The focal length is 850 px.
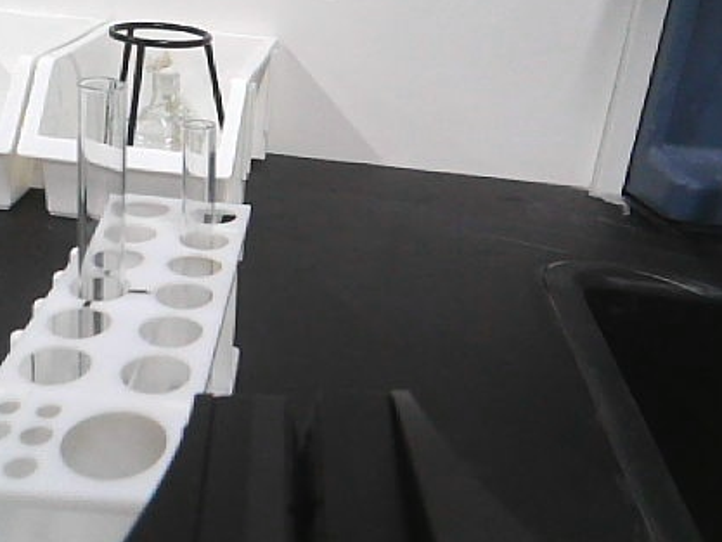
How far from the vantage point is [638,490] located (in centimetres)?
42.8

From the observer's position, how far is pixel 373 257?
63.9 cm

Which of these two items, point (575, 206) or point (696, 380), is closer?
point (696, 380)

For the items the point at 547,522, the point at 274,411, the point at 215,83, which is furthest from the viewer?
the point at 215,83

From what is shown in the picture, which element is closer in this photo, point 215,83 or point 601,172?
point 215,83

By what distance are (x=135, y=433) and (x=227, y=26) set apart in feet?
1.936

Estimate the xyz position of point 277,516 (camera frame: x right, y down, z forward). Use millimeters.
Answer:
(-8, 24, 86)

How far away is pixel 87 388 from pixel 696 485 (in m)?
0.568

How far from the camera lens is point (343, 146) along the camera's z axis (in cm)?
83.1

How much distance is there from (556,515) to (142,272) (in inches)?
8.50

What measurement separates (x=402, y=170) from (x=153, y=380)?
55.9 cm

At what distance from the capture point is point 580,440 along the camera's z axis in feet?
1.513

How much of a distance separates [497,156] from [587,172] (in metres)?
0.085

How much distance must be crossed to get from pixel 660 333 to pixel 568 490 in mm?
272

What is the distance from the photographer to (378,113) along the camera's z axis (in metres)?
0.816

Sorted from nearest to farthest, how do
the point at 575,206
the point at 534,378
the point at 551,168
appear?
the point at 534,378 → the point at 575,206 → the point at 551,168

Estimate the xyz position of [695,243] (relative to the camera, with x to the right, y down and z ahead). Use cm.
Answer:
(27.1, -2.4, 72.8)

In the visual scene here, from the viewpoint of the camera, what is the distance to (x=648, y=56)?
0.777 m

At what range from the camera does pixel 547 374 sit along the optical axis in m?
0.517

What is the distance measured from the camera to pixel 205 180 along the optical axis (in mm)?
386

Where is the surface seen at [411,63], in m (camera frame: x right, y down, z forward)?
(0.046, -0.193, 0.796)

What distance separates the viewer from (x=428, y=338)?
538mm

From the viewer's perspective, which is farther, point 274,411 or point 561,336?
point 561,336
